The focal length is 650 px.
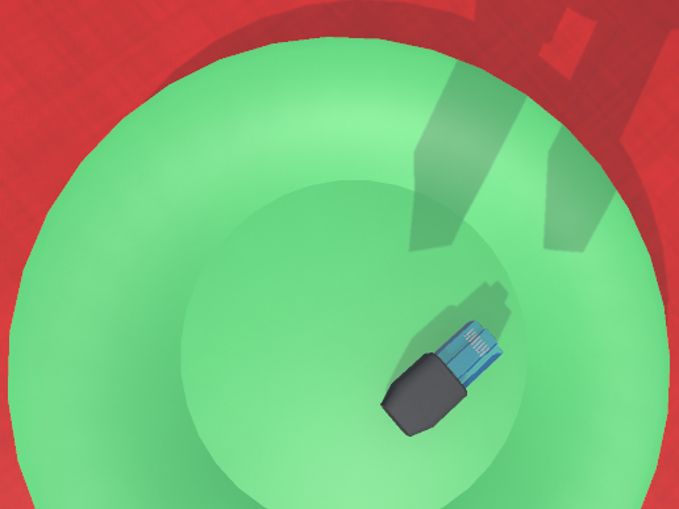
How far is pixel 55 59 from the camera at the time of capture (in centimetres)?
18.6

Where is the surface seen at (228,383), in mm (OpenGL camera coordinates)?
(-29, -34, -171)

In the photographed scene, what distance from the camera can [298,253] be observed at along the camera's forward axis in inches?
7.05

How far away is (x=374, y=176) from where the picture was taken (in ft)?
0.606

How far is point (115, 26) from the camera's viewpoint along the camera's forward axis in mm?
189

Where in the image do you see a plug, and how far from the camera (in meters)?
(440, 379), 0.165 meters

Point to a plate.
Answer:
(300, 309)

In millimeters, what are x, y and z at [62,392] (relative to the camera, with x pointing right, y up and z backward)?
(-65, -33, -157)

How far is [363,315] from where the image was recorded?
7.00 inches

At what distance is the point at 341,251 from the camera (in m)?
0.180

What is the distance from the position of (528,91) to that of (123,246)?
12.8cm

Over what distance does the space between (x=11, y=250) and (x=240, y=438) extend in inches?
3.04

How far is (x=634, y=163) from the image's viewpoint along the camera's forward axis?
0.200 metres

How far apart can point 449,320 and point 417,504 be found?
1.99 inches

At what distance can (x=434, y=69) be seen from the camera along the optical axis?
0.181 meters
